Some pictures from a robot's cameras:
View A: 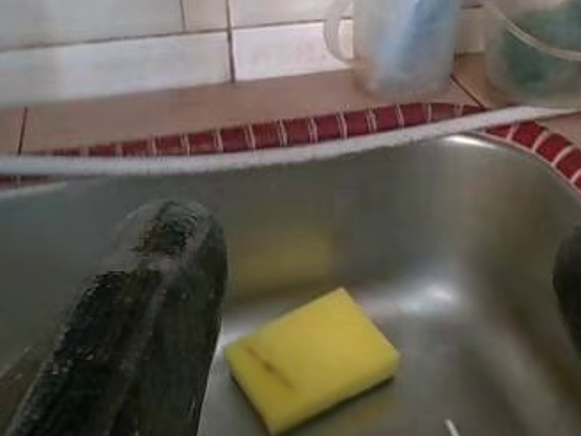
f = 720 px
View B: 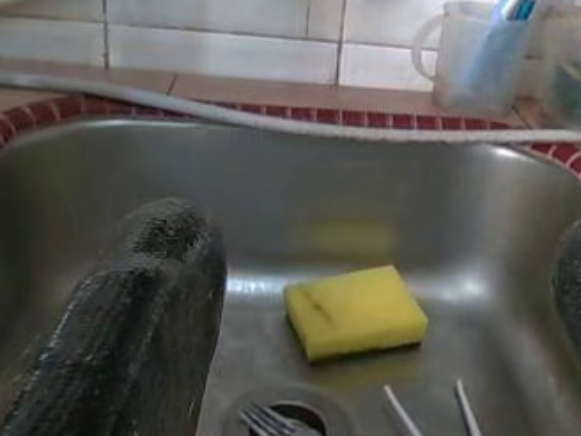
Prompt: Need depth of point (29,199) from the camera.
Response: The depth is 49.0 centimeters.

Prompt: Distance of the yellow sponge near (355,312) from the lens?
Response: Looks like 54.0 centimeters.

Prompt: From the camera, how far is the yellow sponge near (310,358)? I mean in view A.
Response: 45.8 centimeters or so.

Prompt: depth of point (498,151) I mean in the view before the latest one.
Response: Around 43.4 centimeters.

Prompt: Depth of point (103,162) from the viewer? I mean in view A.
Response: It's 40.4 centimeters away.

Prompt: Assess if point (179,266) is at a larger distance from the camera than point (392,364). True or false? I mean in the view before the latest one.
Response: false

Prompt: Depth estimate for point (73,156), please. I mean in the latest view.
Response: Roughly 51.3 centimeters from the viewpoint.

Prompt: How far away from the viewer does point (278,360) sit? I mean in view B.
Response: The depth is 53.1 centimeters.

